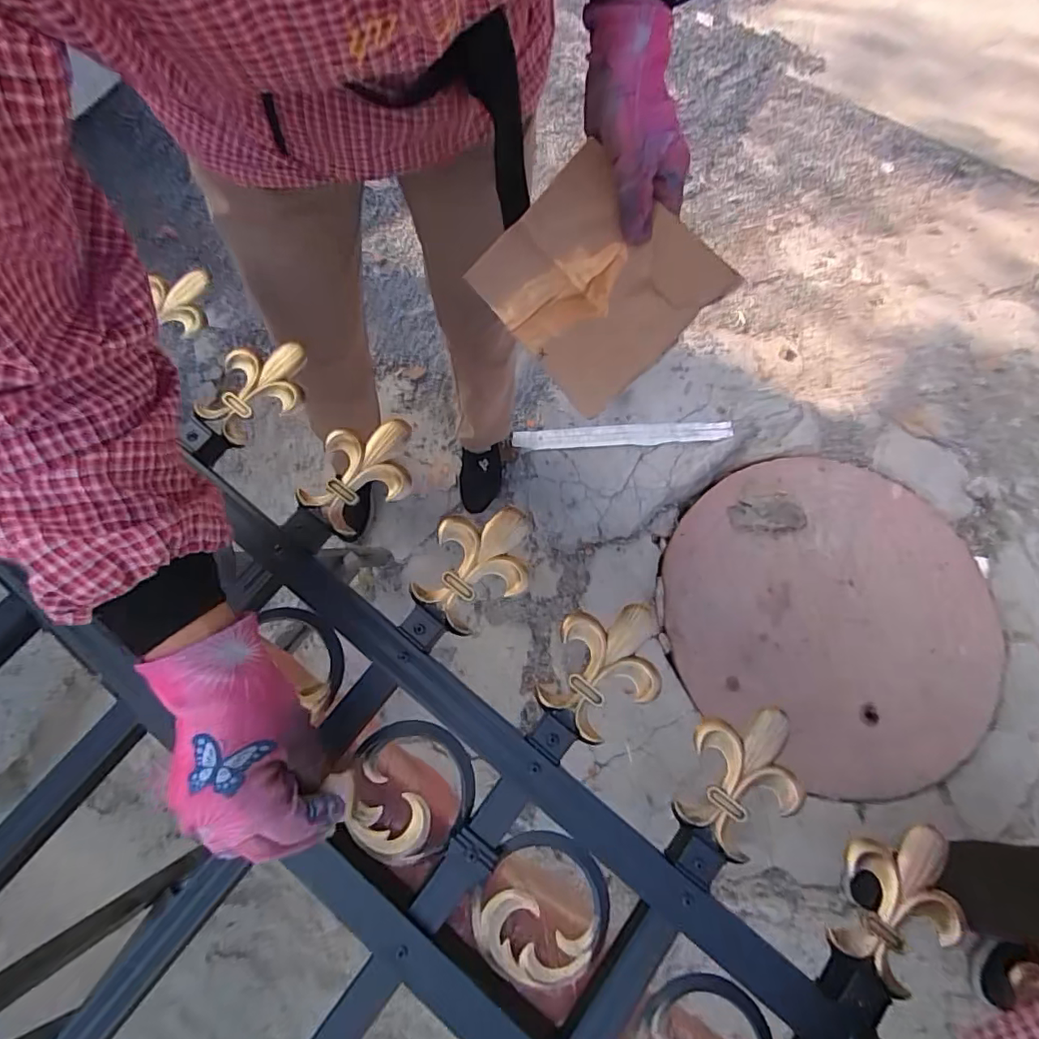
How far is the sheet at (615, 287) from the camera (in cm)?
40.0
